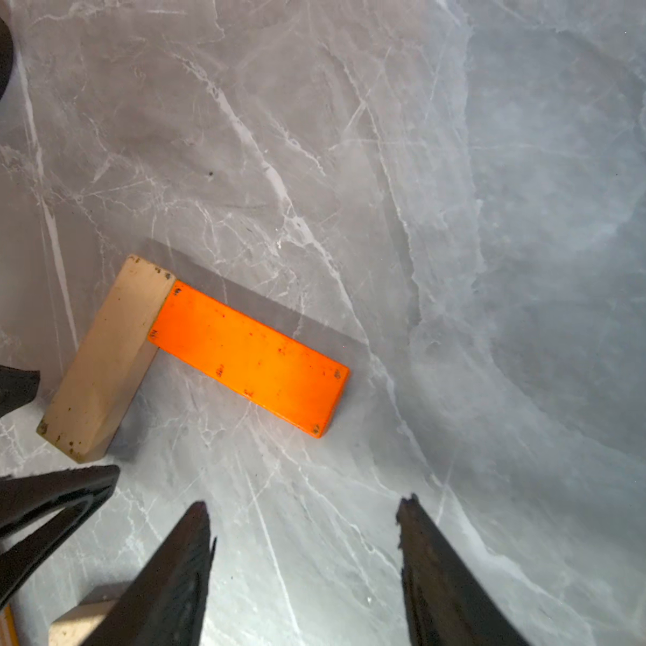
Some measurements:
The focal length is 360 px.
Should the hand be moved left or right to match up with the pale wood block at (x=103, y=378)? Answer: left
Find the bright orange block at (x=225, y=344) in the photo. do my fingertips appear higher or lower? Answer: lower
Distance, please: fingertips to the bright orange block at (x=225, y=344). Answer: 8.1 cm
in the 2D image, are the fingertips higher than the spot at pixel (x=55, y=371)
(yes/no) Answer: no
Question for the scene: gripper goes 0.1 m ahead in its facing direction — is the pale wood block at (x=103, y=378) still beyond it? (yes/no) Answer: no
